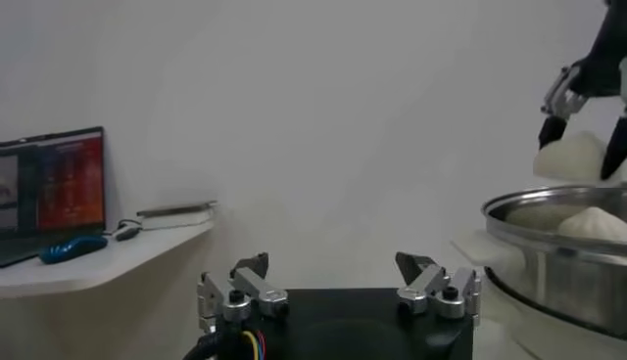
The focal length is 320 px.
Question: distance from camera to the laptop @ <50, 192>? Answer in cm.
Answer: 74.8 cm

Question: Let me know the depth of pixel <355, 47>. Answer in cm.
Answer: 65.2 cm

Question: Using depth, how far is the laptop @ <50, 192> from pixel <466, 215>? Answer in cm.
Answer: 93.2 cm

